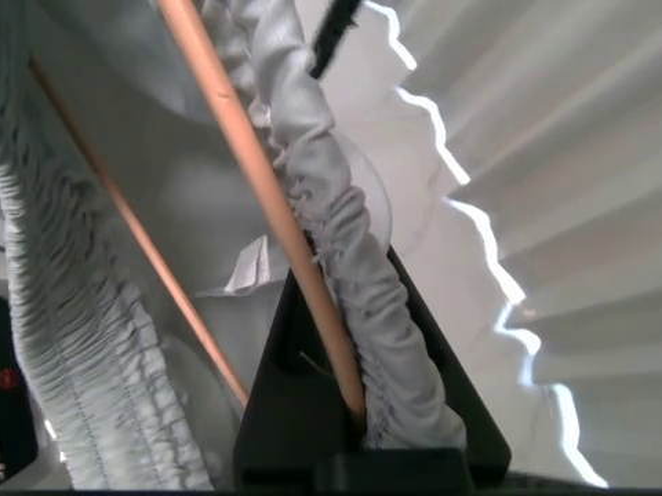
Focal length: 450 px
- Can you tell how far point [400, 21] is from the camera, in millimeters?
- The distance between the lens and point [400, 21] is 1544 mm.
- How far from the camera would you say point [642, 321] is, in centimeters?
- The camera sees point [642, 321] at a depth of 103.6 cm.
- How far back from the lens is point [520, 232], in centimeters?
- From the viewpoint of this photo, point [520, 232] is 130.2 cm away.
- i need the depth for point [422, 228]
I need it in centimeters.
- The range from the camera to point [422, 228] is 135.6 cm.
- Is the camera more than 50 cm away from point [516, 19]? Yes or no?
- yes
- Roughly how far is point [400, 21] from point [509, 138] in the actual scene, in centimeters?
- The distance from point [400, 21] to point [509, 138] is 60.8 cm.
